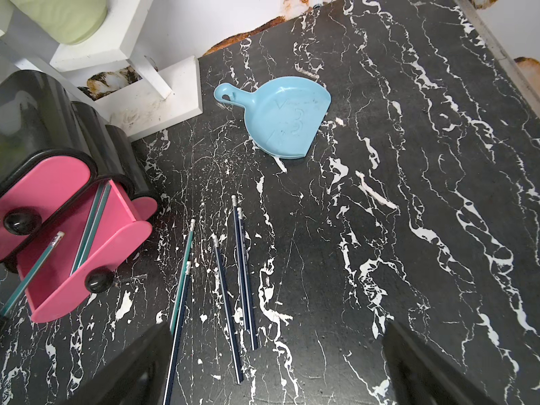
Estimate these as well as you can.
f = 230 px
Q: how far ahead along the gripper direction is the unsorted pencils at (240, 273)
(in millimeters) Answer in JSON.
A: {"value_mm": 187}
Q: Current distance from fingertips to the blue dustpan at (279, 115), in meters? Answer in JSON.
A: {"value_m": 0.364}
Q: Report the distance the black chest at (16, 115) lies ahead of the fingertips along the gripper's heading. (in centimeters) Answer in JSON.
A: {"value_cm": 23.0}
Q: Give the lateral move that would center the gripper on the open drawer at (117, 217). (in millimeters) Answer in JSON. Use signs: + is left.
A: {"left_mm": 231}
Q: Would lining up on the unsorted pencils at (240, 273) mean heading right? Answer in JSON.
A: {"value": false}
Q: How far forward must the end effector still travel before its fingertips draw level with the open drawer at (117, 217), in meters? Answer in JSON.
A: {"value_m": 0.218}
